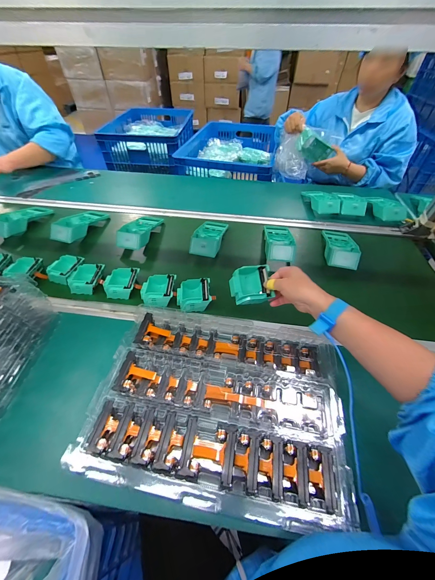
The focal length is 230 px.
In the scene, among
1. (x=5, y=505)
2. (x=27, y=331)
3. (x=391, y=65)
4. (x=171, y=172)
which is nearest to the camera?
(x=5, y=505)

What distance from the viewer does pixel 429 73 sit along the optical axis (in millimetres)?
1724

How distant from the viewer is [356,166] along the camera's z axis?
1.041 m

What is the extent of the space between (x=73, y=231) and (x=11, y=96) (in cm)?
81.4

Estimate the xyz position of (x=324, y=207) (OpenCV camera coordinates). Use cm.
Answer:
(38.7, -29.9, 84.3)

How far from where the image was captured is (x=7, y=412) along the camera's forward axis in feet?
1.341

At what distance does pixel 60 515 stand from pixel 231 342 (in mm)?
327

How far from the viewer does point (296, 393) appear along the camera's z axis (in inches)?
15.33

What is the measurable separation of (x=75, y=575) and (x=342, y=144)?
60.95 inches

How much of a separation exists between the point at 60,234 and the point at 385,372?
85.4cm

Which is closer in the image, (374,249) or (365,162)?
(374,249)

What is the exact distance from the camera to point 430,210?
2.668ft

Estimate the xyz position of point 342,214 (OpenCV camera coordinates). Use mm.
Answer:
(470, -285, 876)

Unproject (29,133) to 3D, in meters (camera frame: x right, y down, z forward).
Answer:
(-0.821, -0.685, 1.016)

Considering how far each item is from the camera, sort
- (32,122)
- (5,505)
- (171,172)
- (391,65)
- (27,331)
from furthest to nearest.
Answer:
(171,172), (32,122), (391,65), (27,331), (5,505)

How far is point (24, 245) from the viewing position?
74.9 centimetres

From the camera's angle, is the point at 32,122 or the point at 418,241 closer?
the point at 418,241

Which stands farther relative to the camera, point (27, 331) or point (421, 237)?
point (421, 237)

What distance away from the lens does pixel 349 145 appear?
3.645ft

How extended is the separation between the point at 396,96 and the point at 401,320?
3.349 feet

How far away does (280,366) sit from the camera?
1.414 feet

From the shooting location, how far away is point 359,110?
1.060 metres

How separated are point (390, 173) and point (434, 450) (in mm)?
1198
